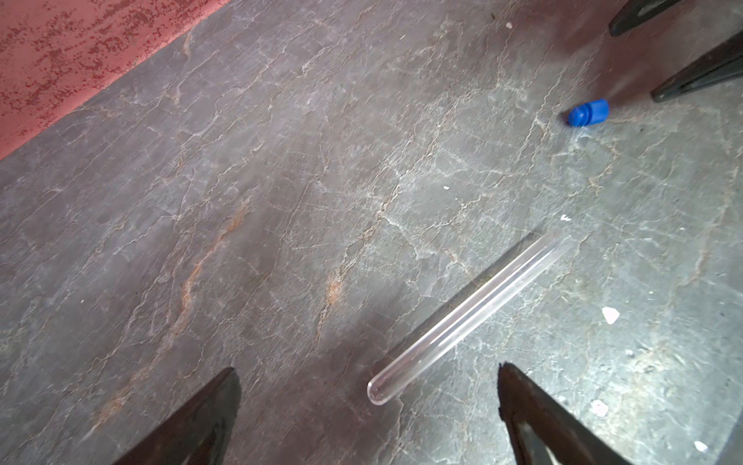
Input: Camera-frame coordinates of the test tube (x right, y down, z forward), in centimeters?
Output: [12.2, 0.8, 17.2]
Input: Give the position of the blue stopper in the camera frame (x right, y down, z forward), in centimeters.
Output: [15.8, -7.9, 18.8]
